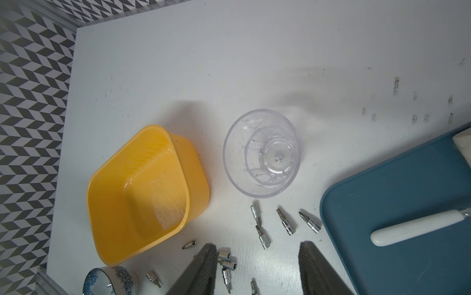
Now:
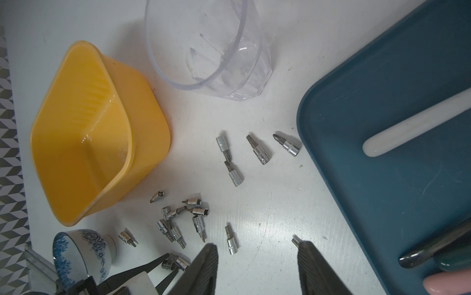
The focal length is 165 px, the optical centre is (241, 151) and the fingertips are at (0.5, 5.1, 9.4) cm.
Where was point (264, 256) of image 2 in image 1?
out of view
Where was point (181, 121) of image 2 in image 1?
[220, 184]
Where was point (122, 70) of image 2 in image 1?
[182, 147]
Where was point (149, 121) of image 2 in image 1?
[198, 188]
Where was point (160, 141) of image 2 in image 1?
[203, 202]
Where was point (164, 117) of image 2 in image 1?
[206, 179]
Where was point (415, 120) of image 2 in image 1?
[410, 226]
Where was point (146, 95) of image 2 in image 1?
[197, 163]
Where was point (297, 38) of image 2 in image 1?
[321, 144]
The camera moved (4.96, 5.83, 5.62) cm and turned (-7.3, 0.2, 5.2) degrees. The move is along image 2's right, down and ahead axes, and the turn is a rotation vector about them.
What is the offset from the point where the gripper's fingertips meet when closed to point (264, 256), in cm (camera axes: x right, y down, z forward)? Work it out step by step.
Same point in image 1: out of view, so can't triangulate
Depth by eye ~ 20.0 cm
Right of the camera ~ 2.8 cm
Down from the camera ~ 11.9 cm
Offset = (right, down, depth) - fingertips = (2.8, 11.9, 20.0) - (0.5, 5.1, 9.4) = (2.3, 6.8, 10.6) cm
Between the fingers? no
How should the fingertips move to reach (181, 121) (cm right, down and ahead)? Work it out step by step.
Same point in image 1: (220, 184)
Lens distortion: small, but non-square pixels can throw off triangulation
Depth by eye ~ 22.9 cm
Right of the camera ~ -8.2 cm
Down from the camera ~ -3.9 cm
Offset = (right, down, depth) - fingertips = (-8.2, -3.9, 22.9) - (0.5, 5.1, 9.4) = (-8.7, -9.0, 13.5) cm
Between the fingers? no
